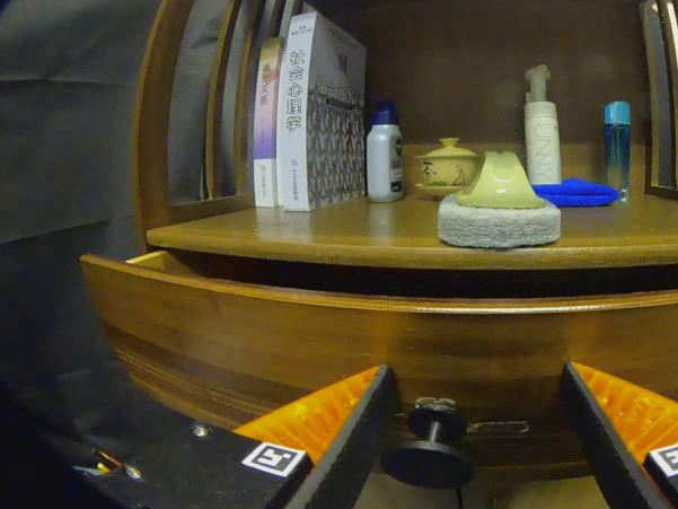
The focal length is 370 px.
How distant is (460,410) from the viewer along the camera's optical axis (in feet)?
0.483

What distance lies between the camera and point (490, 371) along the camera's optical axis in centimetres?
13.7

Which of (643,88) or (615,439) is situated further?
(643,88)

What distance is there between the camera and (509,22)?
15.93 inches

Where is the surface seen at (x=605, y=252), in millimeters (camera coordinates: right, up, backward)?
(141, -2, -161)

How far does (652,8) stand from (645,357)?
55.8cm

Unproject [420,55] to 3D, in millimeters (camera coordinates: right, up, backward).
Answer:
(99, 341, -473)

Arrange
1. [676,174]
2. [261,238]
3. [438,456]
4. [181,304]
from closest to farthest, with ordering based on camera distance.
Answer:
[438,456] → [181,304] → [261,238] → [676,174]

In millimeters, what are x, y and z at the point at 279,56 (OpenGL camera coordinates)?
(-94, 260, -386)

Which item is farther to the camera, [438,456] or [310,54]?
[310,54]

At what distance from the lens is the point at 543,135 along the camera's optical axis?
36.8 cm

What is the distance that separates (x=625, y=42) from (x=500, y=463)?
0.622m

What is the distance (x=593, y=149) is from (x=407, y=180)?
280 millimetres

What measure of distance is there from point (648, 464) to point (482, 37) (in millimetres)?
587

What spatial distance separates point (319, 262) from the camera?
0.223 metres

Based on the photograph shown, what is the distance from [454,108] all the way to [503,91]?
0.260ft

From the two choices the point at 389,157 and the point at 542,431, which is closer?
the point at 542,431

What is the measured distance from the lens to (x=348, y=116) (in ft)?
1.445

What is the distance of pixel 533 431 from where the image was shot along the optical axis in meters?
0.138

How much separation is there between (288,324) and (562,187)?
0.310 meters

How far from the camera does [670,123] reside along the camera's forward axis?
0.284 meters

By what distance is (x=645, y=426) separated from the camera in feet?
0.234

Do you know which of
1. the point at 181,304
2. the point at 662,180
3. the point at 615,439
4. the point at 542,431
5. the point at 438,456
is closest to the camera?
the point at 615,439
